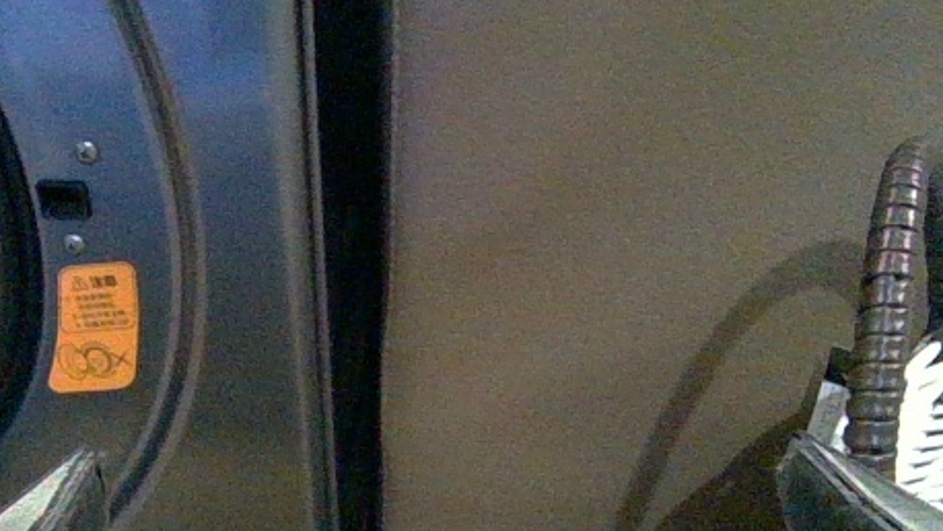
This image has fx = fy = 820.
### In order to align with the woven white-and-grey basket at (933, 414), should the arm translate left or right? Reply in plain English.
The woven white-and-grey basket at (933, 414) is positioned to the gripper's right.

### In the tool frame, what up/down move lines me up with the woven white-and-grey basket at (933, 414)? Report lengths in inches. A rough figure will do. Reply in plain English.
The up/down offset of the woven white-and-grey basket at (933, 414) from the tool axis, in the tool frame, is 5 inches down.

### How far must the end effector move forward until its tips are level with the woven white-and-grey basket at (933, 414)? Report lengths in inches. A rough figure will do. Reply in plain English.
Along the gripper's pointing direction, the woven white-and-grey basket at (933, 414) lies ahead of the fingertips by 6 inches.

